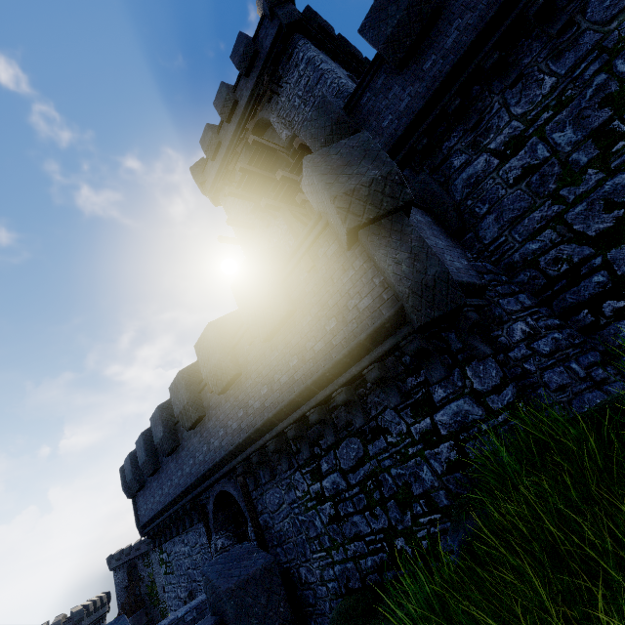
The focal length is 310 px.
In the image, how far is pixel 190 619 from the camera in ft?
31.4

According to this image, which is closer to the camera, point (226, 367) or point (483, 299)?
point (483, 299)

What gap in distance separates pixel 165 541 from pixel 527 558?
58.5 feet

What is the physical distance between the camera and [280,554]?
856cm

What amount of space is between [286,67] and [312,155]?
12827 mm

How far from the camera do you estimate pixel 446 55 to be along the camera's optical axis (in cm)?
732

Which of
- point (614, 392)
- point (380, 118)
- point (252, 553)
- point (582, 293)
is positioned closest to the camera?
point (614, 392)

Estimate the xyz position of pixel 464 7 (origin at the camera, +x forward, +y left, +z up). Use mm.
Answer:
(7020, -3411, 6855)

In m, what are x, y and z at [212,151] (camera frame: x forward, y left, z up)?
(19.23, 6.16, 9.89)

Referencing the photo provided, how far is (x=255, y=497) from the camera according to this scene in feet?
31.0

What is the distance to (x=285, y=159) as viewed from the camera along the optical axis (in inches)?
557

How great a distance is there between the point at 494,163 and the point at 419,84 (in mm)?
2844

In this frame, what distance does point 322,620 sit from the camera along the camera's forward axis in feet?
24.3

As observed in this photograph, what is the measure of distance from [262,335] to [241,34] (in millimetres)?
17336

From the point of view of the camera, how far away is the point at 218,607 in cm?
710

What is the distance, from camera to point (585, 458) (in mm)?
3143

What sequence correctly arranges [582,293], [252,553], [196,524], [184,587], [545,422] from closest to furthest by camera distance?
[545,422] < [582,293] < [252,553] < [196,524] < [184,587]

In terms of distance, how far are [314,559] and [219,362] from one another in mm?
5461

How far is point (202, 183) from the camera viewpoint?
67.5 feet

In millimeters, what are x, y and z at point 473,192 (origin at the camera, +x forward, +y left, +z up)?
(7426, -3817, 2843)

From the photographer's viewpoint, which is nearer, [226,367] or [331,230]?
[331,230]

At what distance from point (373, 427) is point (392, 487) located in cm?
113

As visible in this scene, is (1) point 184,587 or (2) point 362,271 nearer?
(2) point 362,271
